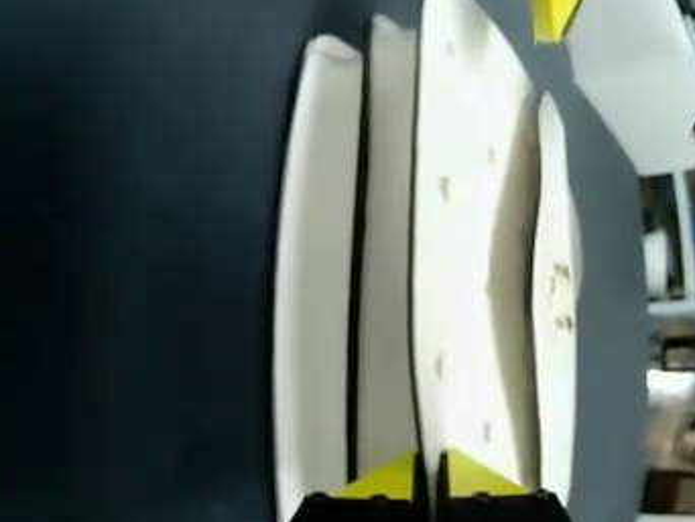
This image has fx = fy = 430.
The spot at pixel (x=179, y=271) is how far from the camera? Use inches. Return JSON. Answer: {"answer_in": 4.6}
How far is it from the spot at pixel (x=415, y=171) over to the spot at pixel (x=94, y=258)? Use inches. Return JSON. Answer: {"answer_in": 3.4}
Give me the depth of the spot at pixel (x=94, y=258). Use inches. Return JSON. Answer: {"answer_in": 4.0}
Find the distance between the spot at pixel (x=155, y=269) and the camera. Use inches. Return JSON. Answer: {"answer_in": 4.4}
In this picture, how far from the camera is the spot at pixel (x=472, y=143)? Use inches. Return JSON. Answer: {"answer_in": 5.0}
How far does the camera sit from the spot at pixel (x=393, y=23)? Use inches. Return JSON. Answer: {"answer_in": 7.4}
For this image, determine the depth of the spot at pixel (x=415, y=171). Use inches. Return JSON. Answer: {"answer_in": 4.2}
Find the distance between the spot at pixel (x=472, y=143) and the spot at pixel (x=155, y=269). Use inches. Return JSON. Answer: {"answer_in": 4.0}
